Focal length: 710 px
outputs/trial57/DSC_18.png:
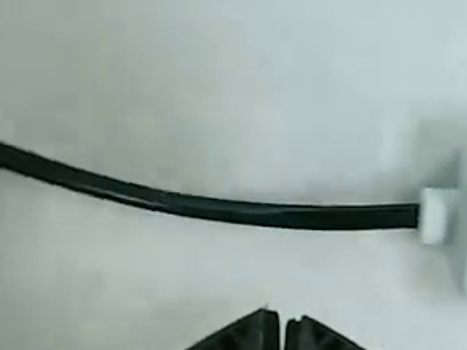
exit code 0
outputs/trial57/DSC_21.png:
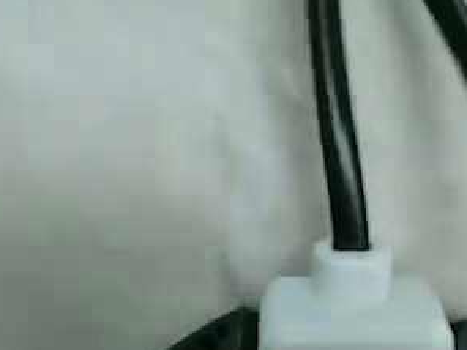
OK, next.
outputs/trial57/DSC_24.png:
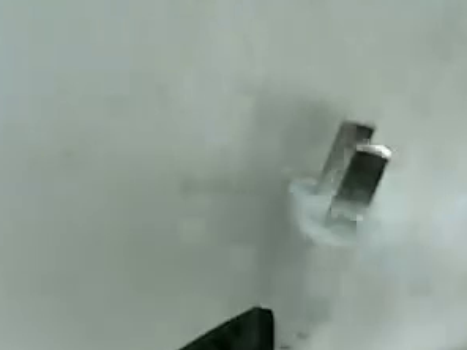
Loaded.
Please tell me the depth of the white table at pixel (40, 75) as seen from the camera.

The estimated depth of the white table at pixel (40, 75) from the camera is 146 mm.

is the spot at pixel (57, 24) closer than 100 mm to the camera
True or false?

false

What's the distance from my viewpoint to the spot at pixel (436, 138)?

The range from the camera to the spot at pixel (436, 138) is 137 mm.

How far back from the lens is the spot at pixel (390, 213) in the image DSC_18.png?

Measured from the camera, the spot at pixel (390, 213) in the image DSC_18.png is 159 mm away.

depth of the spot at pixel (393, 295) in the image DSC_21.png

From where the picture was taken, the spot at pixel (393, 295) in the image DSC_21.png is about 123 mm away.

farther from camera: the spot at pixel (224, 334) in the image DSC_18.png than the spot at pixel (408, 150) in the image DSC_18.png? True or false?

false

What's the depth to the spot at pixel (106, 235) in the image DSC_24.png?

The spot at pixel (106, 235) in the image DSC_24.png appears at a camera distance of 154 mm.

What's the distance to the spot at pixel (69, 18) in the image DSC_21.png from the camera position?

The z-distance from the camera to the spot at pixel (69, 18) in the image DSC_21.png is 128 mm.

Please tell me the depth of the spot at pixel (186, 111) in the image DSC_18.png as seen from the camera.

The depth of the spot at pixel (186, 111) in the image DSC_18.png is 163 mm.

